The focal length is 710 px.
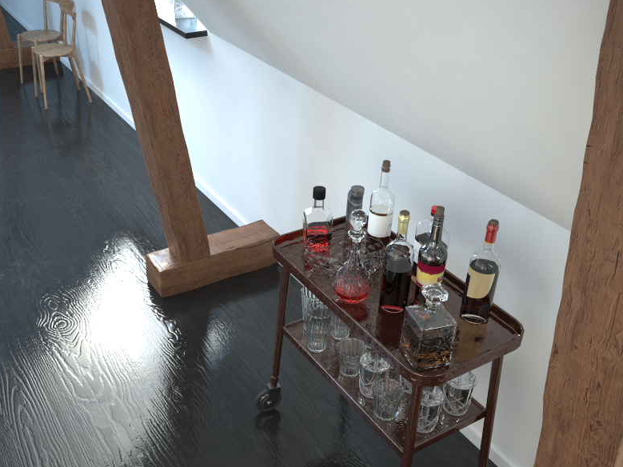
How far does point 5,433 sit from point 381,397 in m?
1.36

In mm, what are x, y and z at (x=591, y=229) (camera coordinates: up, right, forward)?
(5, 391, 1008)

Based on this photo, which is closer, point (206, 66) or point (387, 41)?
point (387, 41)

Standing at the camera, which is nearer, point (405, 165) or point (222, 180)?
point (405, 165)

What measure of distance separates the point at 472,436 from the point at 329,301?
905 mm

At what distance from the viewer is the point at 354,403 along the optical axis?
211 cm

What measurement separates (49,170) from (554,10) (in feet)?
12.1

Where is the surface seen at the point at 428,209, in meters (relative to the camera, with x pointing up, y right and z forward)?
(0.08, 0.40, 2.43)

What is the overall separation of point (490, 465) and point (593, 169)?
1744mm

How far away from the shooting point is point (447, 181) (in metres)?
2.31

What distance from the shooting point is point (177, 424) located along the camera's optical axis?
99.9 inches

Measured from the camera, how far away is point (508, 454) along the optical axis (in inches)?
94.5

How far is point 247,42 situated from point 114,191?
1.44 meters

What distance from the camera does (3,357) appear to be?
2.80 m

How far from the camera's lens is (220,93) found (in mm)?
3557

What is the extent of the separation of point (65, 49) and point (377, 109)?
3.42 m

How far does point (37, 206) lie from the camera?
3.85m

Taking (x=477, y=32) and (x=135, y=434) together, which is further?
(x=135, y=434)

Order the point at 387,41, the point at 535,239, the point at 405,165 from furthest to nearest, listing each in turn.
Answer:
the point at 405,165 > the point at 535,239 > the point at 387,41

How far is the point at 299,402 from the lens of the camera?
266 centimetres

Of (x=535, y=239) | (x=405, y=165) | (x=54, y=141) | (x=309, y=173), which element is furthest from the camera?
(x=54, y=141)

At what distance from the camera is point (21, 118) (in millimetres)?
4890

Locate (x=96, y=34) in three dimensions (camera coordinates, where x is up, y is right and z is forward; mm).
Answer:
(1407, -1524, 5005)
